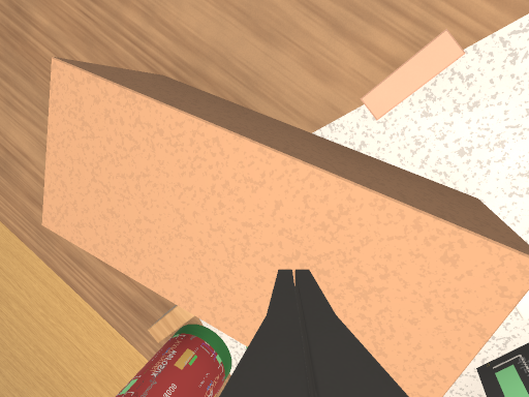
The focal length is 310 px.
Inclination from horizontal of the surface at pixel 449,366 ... 0 deg
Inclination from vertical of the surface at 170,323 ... 90 deg
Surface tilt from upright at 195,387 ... 0 deg
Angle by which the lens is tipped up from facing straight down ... 25 deg
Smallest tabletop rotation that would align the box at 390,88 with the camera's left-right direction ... 40 deg
